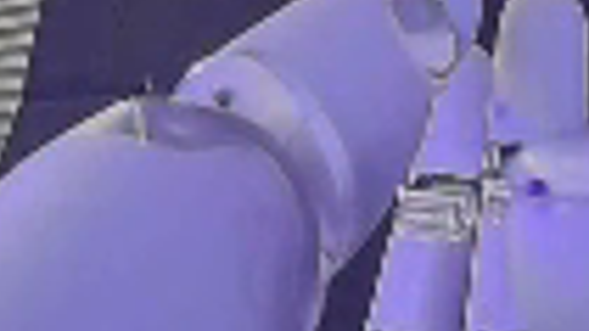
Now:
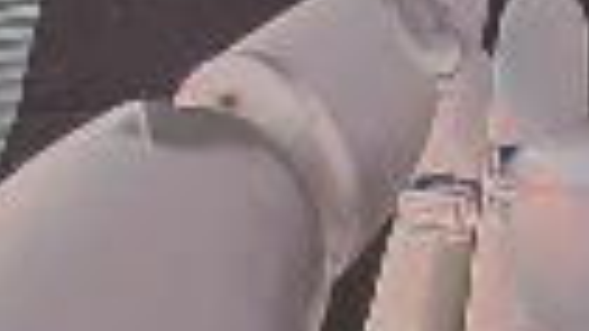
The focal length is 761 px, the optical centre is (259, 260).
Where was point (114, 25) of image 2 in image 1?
[116, 11]
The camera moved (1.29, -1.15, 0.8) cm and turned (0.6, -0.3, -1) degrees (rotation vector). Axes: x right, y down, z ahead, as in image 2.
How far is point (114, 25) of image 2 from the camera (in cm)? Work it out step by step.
Same point in image 1: (116, 11)
Lens distortion: too large to triangulate
Depth ≈ 99.8 cm
